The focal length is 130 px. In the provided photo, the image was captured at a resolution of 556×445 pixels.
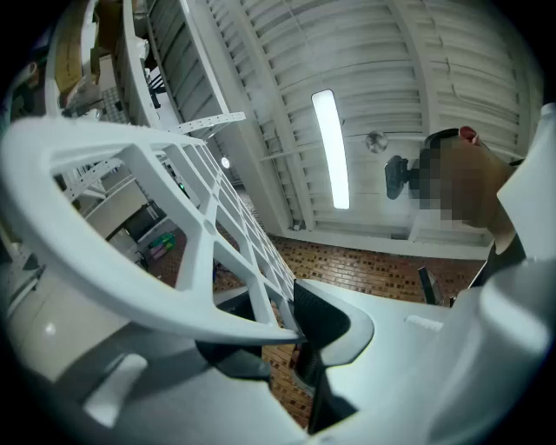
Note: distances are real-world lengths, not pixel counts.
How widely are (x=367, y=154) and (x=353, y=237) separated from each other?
1.147 m

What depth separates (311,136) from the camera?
142.7 centimetres

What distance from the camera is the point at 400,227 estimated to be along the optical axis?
1519 millimetres

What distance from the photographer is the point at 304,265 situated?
1.682 meters

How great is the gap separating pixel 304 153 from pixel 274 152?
1.455ft

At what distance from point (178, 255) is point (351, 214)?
394.2 centimetres

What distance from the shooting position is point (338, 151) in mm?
1048

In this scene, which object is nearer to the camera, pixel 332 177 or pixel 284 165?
pixel 332 177

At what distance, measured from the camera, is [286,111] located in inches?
53.63

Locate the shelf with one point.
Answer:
(131,262)

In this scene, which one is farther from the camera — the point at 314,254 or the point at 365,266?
the point at 314,254

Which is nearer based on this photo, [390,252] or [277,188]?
[390,252]

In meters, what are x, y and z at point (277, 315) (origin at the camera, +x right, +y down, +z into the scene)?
(-0.027, 1.057, 1.252)

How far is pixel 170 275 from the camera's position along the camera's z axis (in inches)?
91.08

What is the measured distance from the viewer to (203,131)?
816 millimetres

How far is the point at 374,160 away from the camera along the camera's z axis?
4.059 feet

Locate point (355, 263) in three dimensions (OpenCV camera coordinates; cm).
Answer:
(93.7, 55.7, 145.0)

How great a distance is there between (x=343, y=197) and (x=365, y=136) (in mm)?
728
